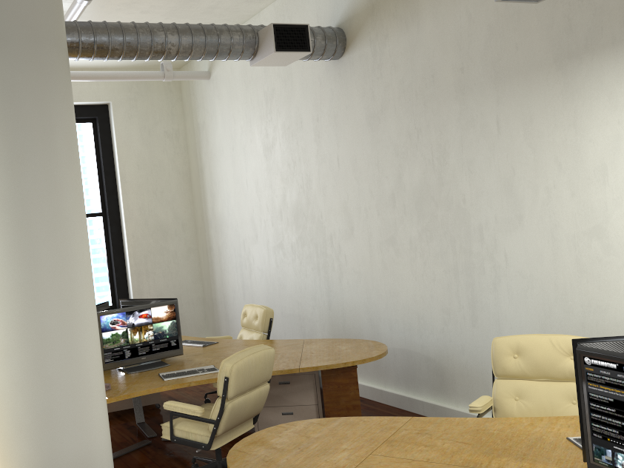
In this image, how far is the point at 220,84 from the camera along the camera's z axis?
9.03 meters

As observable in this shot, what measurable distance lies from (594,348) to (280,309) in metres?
5.73

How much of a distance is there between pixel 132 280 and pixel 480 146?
19.1 feet

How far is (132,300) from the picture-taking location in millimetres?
6264

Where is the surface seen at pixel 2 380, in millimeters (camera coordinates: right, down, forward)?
(-1315, 634, 2621)

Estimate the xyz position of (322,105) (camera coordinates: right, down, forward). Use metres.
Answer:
(0.09, -1.36, 7.15)

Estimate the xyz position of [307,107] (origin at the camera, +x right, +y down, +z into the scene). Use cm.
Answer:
(-6, -139, 737)

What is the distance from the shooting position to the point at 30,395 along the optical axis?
2.61 metres

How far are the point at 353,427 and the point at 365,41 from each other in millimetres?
4037

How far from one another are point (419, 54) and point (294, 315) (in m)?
3.46

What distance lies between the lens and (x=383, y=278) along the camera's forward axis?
21.7 ft

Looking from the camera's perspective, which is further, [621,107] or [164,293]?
[164,293]

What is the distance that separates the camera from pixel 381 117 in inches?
252

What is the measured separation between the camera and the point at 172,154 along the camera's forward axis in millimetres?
10004

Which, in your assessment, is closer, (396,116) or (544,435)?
(544,435)

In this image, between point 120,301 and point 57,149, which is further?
point 120,301

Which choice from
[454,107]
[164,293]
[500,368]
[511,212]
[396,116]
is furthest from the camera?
[164,293]

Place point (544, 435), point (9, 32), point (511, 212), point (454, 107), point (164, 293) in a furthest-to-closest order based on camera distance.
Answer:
point (164, 293), point (454, 107), point (511, 212), point (544, 435), point (9, 32)

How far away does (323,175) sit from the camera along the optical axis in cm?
727

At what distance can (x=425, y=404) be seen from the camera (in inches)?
245

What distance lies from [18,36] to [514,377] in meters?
3.56

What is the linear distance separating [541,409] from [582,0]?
263cm

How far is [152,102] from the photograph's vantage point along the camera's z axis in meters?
9.85
